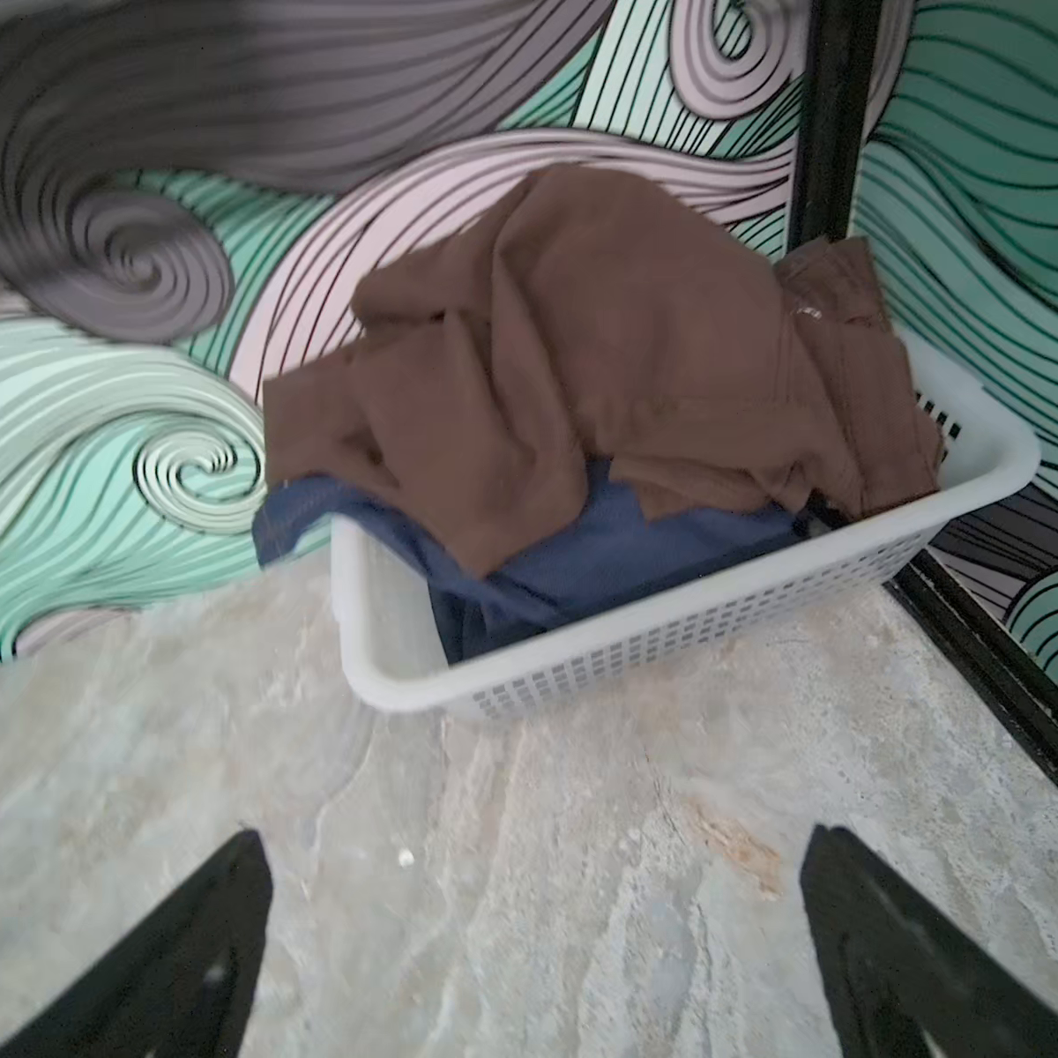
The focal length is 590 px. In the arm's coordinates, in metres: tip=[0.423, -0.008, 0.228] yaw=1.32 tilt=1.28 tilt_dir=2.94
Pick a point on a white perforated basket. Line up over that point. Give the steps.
White perforated basket: pixel (402, 677)
Where the gripper would land: below the image
Gap right in the image ~ -0.086 m
Gap up in the image ~ 0.126 m
Image right, in the arm's axes = (cos(yaw), sin(yaw)) = (cos(1.32), sin(1.32)) = (0.248, 0.969)
Image up, in the arm's axes = (-sin(yaw), cos(yaw)) = (-0.969, 0.248)
Move = gap right * image right + gap up * image up = -0.086 * (0.248, 0.969) + 0.126 * (-0.969, 0.248) = (-0.143, -0.052) m
Target = tip + move = (0.423, -0.008) + (-0.143, -0.052) = (0.280, -0.060) m
Distance to move = sqrt((-0.143)**2 + (-0.052)**2) = 0.152 m
Lined up before the move (within 0.02 m)? 0.152 >= 0.02, so no
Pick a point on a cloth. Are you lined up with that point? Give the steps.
Cloth: pixel (584, 328)
Where the gripper would land: below the image
Gap right in the image ~ 0.023 m
Gap up in the image ~ 0.282 m
Image right, in the arm's axes = (cos(yaw), sin(yaw)) = (cos(1.32), sin(1.32)) = (0.248, 0.969)
Image up, in the arm's axes = (-sin(yaw), cos(yaw)) = (-0.969, 0.248)
Move = gap right * image right + gap up * image up = 0.023 * (0.248, 0.969) + 0.282 * (-0.969, 0.248) = (-0.268, 0.092) m
Target = tip + move = (0.423, -0.008) + (-0.268, 0.092) = (0.155, 0.084) m
Distance to move = sqrt((-0.268)**2 + 0.092**2) = 0.283 m
Lined up (within 0.02 m)? 0.283 >= 0.02, so no
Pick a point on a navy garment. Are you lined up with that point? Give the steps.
Navy garment: pixel (602, 563)
Where the gripper would land: below the image
Gap right in the image ~ 0.016 m
Gap up in the image ~ 0.184 m
Image right, in the arm's axes = (cos(yaw), sin(yaw)) = (cos(1.32), sin(1.32)) = (0.248, 0.969)
Image up, in the arm's axes = (-sin(yaw), cos(yaw)) = (-0.969, 0.248)
Move = gap right * image right + gap up * image up = 0.016 * (0.248, 0.969) + 0.184 * (-0.969, 0.248) = (-0.174, 0.061) m
Target = tip + move = (0.423, -0.008) + (-0.174, 0.061) = (0.249, 0.053) m
Distance to move = sqrt((-0.174)**2 + 0.061**2) = 0.184 m
Lined up (within 0.02 m)? 0.184 >= 0.02, so no
